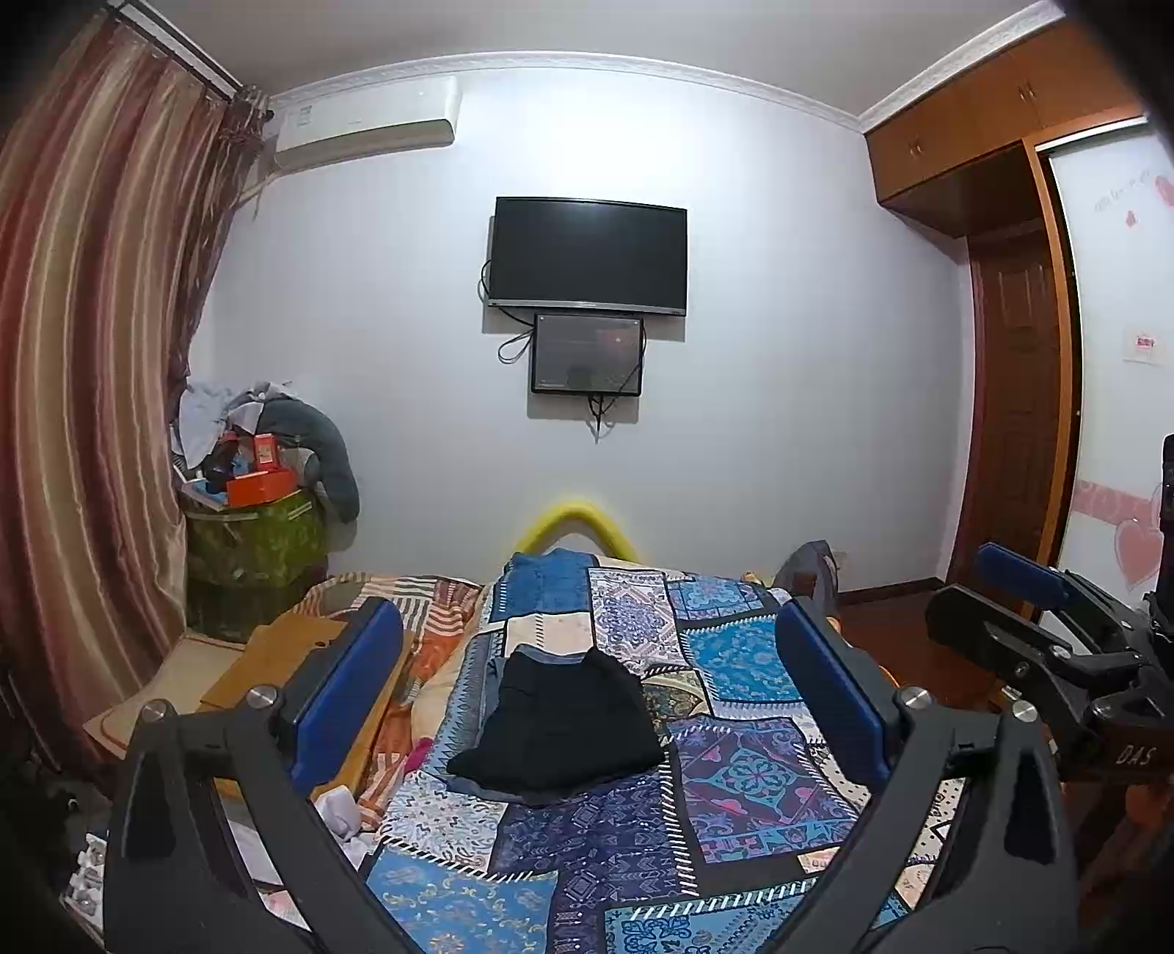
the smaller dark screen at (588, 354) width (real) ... 38.5 cm
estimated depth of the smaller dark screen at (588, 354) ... 157.6 cm
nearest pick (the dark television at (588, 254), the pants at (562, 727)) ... the pants
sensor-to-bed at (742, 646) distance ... 75.7 cm
